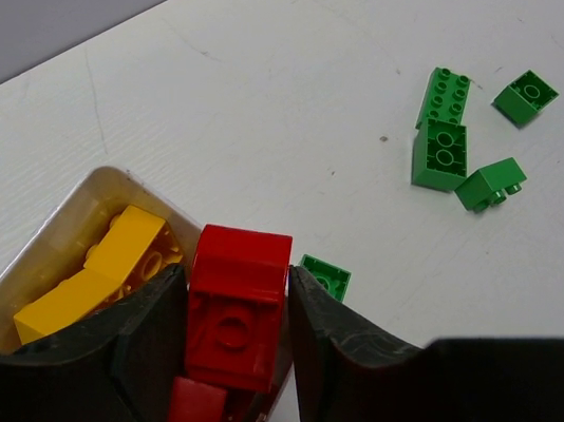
Say which is nearer to the lens: the yellow brick near column 80, row 293 or the small green brick near column 444, row 102.
The yellow brick
Does the red lego near column 240, row 269 fit in 0.7 inches of space side to side? Answer yes or no.
No
I'm curious how long the red lego near column 240, row 269 is.
2.1 inches
